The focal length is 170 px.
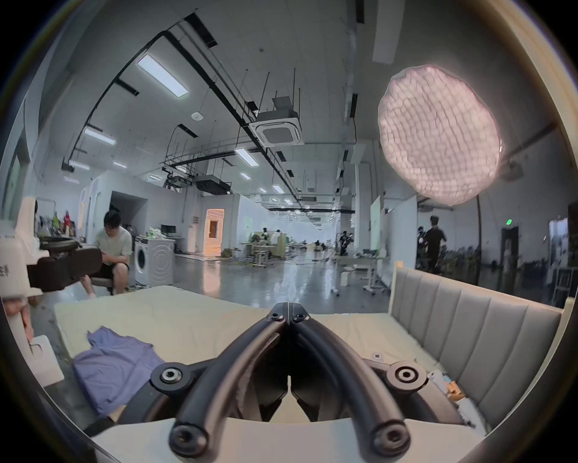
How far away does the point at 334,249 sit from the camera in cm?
697.3

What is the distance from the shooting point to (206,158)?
17.274 ft

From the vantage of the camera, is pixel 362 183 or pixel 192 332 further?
pixel 362 183

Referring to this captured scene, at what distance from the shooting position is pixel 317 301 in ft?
8.84

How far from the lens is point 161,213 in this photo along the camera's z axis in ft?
20.76

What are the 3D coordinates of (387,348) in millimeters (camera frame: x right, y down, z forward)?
(479, 566, 613)

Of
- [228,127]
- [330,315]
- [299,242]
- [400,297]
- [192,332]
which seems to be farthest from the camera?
[299,242]

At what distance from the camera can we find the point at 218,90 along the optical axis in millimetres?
2311

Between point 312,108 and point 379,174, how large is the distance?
348.5 cm

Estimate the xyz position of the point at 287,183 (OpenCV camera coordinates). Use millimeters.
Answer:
(-92, -2241, 7802)

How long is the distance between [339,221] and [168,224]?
7.82m

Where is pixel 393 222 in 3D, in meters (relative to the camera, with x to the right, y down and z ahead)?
(2.281, -0.204, 3.296)

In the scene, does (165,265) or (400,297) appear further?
(165,265)

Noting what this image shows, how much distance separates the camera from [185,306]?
984 mm

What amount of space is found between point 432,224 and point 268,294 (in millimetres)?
4110

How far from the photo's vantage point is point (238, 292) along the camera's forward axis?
115.14 inches

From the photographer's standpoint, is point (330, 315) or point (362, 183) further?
point (362, 183)

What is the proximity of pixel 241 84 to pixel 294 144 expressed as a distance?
2.51 metres

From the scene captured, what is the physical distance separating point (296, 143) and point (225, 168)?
5.17m

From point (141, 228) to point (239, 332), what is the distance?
25.316ft

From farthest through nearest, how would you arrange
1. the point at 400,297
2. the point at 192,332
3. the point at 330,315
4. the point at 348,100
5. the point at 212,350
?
the point at 348,100 → the point at 330,315 → the point at 400,297 → the point at 192,332 → the point at 212,350

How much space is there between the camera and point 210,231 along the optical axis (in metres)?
7.55

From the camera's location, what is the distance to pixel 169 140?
576.7 centimetres
